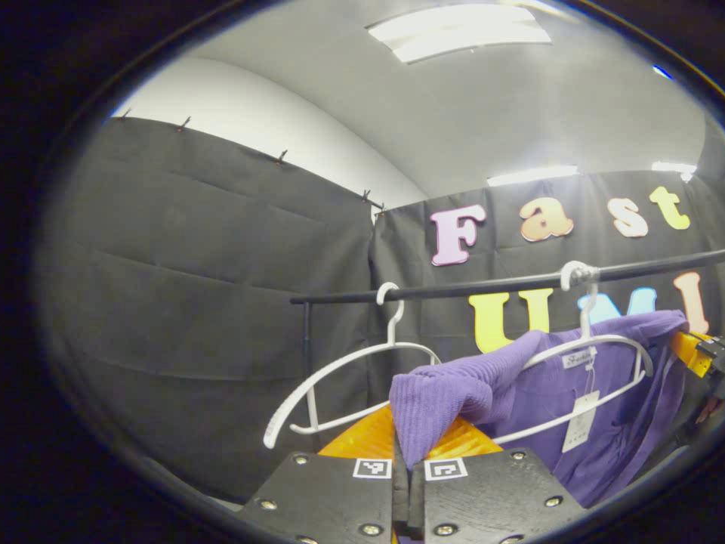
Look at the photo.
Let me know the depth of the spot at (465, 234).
About 103.3 centimeters
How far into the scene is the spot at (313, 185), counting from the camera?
About 124.9 centimeters
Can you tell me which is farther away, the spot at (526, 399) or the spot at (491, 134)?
The spot at (491, 134)
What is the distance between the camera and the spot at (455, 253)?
About 103.4 centimeters
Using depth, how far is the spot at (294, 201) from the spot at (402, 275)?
About 68.5 centimeters
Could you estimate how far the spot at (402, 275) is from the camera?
About 117.3 centimeters
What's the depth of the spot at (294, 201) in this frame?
About 113.7 centimeters
